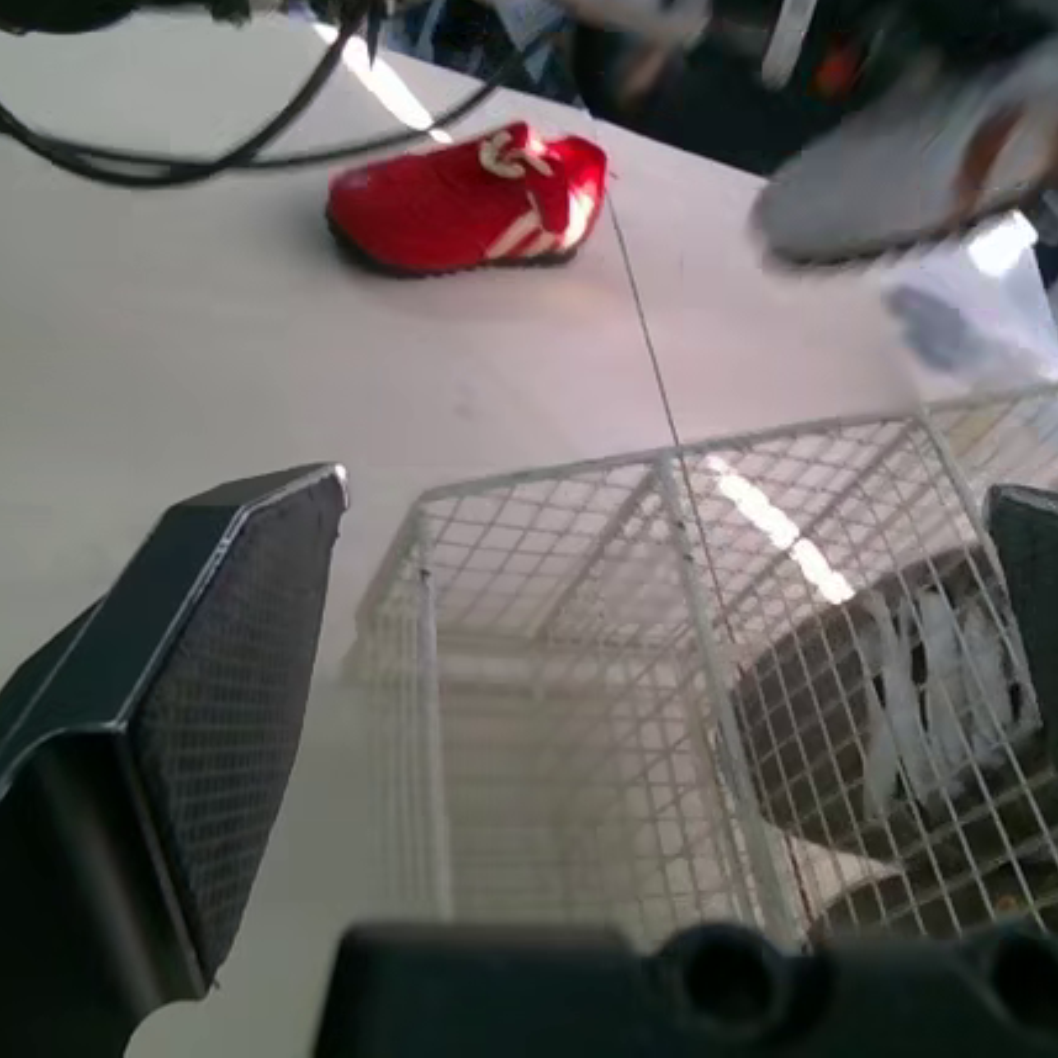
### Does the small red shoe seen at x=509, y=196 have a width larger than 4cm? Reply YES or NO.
YES.

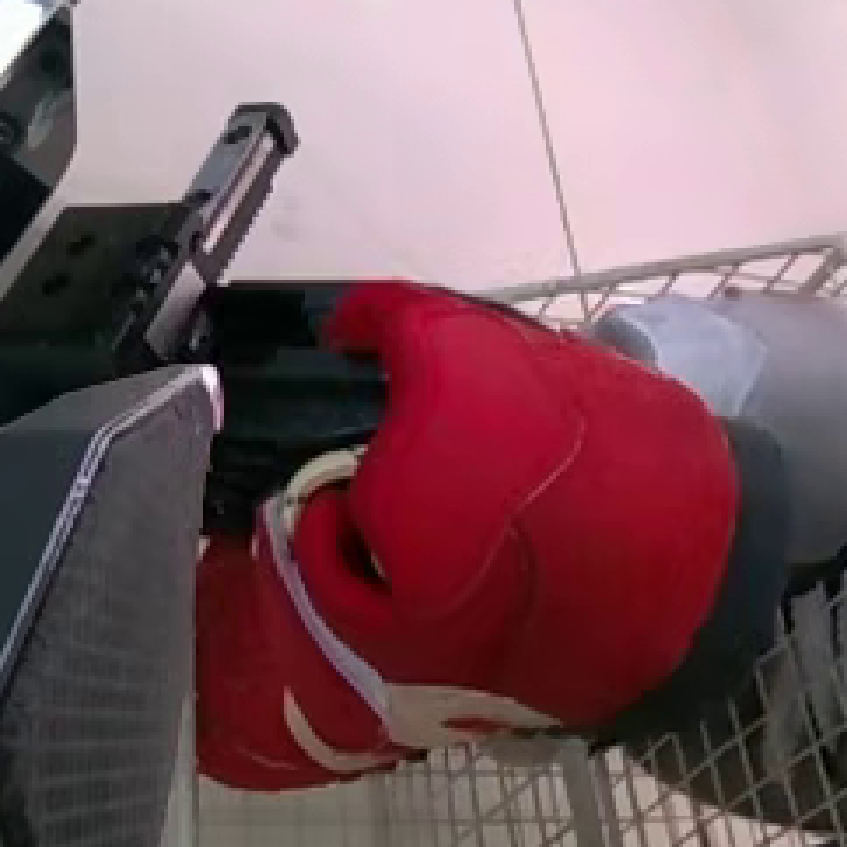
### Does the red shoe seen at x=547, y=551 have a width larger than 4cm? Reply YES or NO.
YES.

